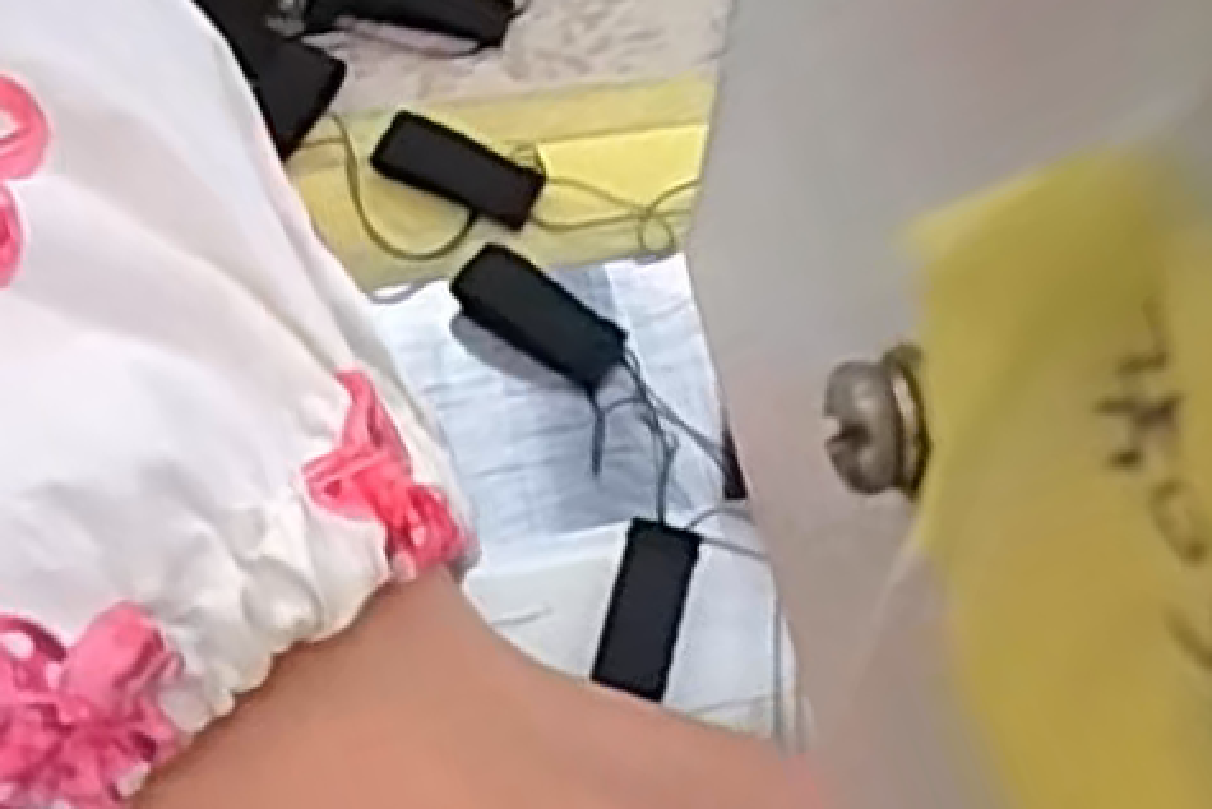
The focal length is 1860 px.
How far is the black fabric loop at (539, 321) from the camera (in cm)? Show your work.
Opposite edges: (463, 265), (617, 372)
Physical span ≈ 2.8 cm
Span in the image = √((617 - 463)² + (372 - 265)²) = 188 px
Depth = focal length · physical span / span in the image = 1860 · 2.8 / 188 = 27.7 cm
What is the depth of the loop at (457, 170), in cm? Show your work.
Opposite edges: (378, 140), (536, 204)
Physical span ≈ 2.6 cm
Span in the image = √((536 - 378)² + (204 - 140)²) = 170 px
Depth = focal length · physical span / span in the image = 1860 · 2.6 / 170 = 28.4 cm
